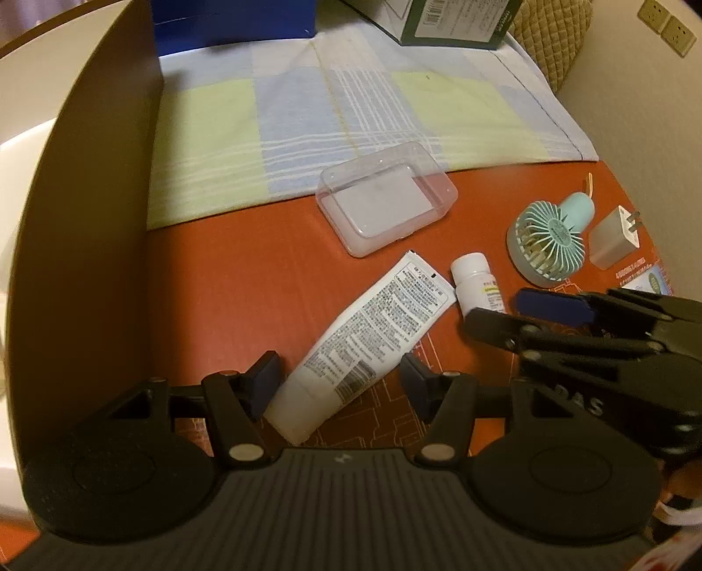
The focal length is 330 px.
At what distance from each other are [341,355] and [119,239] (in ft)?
0.450

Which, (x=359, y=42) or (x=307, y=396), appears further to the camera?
(x=359, y=42)

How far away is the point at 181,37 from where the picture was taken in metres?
0.256

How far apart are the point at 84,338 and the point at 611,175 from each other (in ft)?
1.791

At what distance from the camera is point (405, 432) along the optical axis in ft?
0.551

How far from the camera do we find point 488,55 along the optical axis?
37.4 centimetres

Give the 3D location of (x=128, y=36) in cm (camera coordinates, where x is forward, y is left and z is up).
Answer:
(13.3, 14.1, 15.8)

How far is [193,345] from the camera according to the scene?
170mm

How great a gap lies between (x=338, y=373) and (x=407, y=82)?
0.292 meters

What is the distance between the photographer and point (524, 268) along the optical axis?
0.215 m

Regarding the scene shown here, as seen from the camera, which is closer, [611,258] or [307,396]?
[307,396]

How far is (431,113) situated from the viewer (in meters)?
0.279

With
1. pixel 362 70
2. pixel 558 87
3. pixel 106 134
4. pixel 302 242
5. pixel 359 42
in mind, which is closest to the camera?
pixel 106 134

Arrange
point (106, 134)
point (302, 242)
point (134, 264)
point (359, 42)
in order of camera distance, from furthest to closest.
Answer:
point (359, 42) > point (302, 242) > point (134, 264) > point (106, 134)

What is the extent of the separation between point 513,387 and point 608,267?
0.258 meters

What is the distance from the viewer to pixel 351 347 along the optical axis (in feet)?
0.595

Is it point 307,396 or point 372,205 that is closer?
point 307,396

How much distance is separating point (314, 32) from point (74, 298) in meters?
0.372

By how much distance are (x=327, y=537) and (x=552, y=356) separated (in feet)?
0.359

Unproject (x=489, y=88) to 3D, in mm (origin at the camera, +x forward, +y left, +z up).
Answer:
(326, -181, 234)

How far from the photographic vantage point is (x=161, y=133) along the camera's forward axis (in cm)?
22.4

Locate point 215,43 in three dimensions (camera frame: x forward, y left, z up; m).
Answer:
(0.281, 0.146, 0.268)

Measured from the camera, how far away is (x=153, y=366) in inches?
6.25
